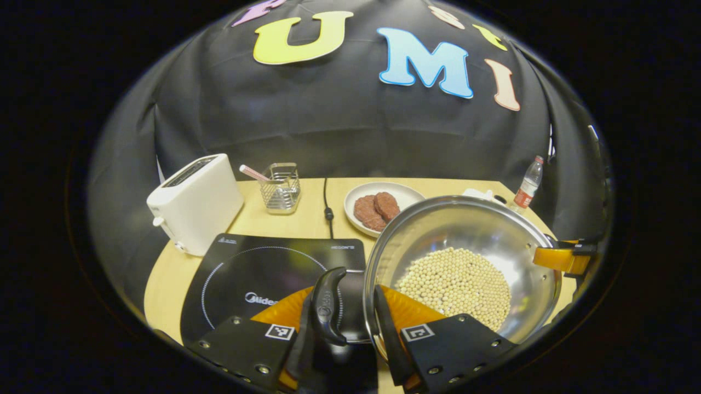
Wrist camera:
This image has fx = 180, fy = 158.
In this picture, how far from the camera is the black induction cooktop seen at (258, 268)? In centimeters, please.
21.7 centimeters
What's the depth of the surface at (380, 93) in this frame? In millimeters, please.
443 millimeters
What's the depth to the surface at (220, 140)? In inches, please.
18.6 inches
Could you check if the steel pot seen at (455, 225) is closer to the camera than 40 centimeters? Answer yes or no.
yes
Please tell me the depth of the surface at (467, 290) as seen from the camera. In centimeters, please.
15.7 centimeters
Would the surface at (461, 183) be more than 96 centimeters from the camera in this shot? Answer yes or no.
no
